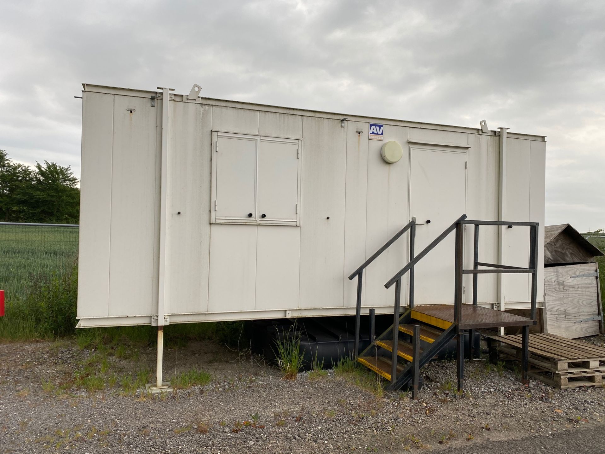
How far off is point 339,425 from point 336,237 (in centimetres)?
203

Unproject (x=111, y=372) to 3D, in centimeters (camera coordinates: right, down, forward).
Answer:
(-212, 162, 488)

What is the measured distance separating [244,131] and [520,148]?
351 cm

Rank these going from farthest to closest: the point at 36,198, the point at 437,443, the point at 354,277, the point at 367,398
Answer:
the point at 36,198 > the point at 354,277 > the point at 367,398 > the point at 437,443

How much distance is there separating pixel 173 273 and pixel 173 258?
15 centimetres

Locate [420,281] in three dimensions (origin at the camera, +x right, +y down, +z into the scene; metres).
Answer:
(1.41, 0.65, 5.24)

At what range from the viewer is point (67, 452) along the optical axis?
10.2 feet

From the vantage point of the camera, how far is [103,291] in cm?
426

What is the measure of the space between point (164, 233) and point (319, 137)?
197 cm

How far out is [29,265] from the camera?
6617 millimetres

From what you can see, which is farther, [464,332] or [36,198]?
[36,198]

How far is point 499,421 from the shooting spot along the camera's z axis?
12.8 feet

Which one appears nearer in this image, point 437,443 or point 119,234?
point 437,443

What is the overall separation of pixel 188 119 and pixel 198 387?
273 centimetres

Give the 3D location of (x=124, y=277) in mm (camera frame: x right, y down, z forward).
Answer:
(-1748, 494, 4316)

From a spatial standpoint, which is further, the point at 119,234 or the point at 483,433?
the point at 119,234

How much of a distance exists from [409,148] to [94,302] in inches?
151

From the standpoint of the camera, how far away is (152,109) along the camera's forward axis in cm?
441

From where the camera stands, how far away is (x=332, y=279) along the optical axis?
495 cm

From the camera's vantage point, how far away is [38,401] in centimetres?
403

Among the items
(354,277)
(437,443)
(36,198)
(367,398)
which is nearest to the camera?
(437,443)

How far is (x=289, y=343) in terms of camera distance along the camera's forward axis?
4926 mm

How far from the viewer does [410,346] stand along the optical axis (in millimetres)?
4703
